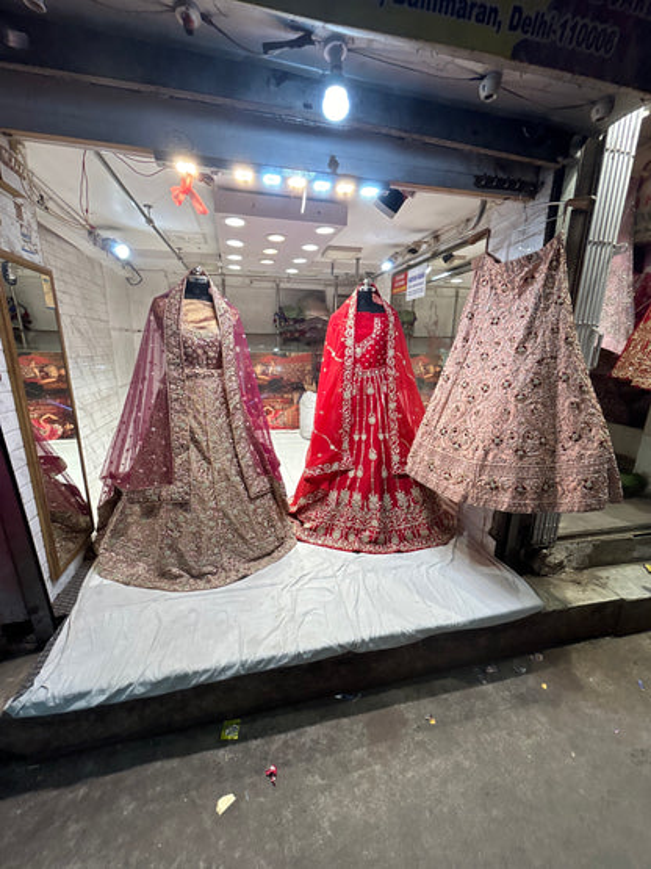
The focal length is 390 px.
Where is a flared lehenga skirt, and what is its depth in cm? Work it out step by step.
Pixel: (517, 400)
Opposite edges: (517, 259), (517, 509)
Apparent size = 509 - 259 = 250 px
True size ~ 102.6 cm
Distance from the camera = focal length * true size / apparent size = 390 * 102.6 / 250 = 160.1 cm
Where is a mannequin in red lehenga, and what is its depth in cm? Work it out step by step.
Pixel: (368, 440)
Opposite edges: (362, 290), (371, 550)
Apparent size = sqrt((371 - 362)**2 + (550 - 290)**2) = 260 px
True size ~ 141.4 cm
Distance from the camera = focal length * true size / apparent size = 390 * 141.4 / 260 = 212.1 cm
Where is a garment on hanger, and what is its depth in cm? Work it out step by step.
Pixel: (191, 456)
Opposite edges: (182, 281), (188, 587)
Apparent size = sqrt((188 - 182)**2 + (587 - 281)**2) = 306 px
True size ~ 142.5 cm
Distance from the camera = focal length * true size / apparent size = 390 * 142.5 / 306 = 181.6 cm
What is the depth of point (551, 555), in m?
1.967
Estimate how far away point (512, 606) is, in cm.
169.0
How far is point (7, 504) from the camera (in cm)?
146.2
